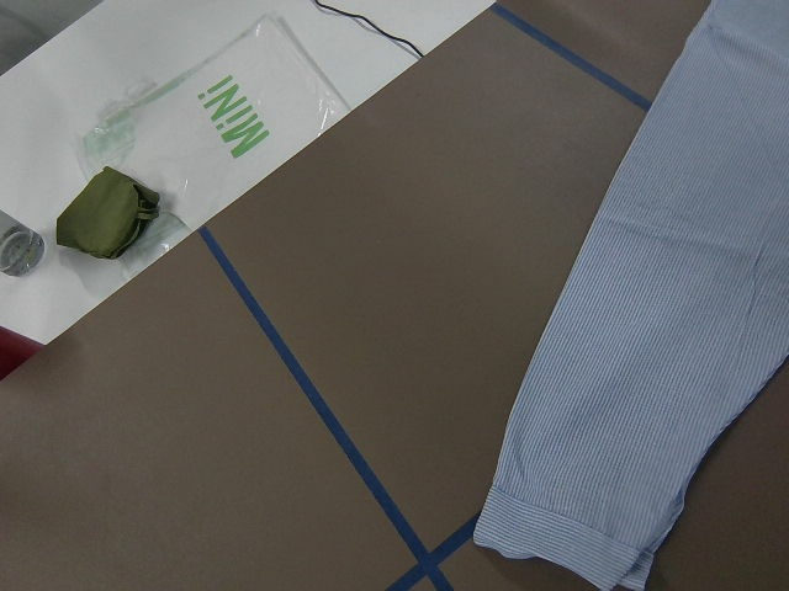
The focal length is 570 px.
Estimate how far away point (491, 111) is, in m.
0.572
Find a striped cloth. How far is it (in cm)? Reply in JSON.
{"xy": [667, 335], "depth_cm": 43.7}
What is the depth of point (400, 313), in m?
0.505
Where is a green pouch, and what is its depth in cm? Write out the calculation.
Position in the image: (102, 222)
Edge pixels: (79, 249), (137, 182)
Span in pixels = sqrt((137 - 79)^2 + (249 - 182)^2) = 89 px
Real span: about 11.3 cm
Depth = focal length * real span / span in pixels = 570 * 11.3 / 89 = 72.4 cm
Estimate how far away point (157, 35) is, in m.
0.941
